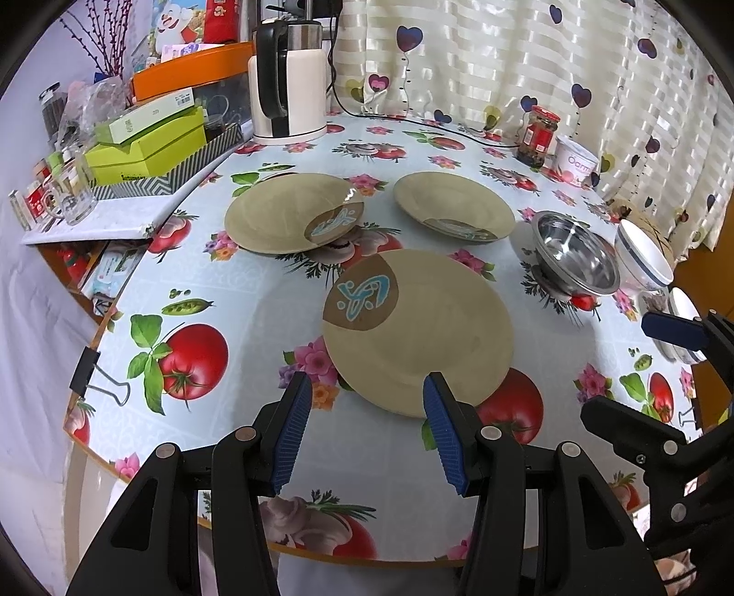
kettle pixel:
x=289, y=83
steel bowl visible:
Yes.
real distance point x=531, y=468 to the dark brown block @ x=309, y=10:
Can't see any dark brown block.
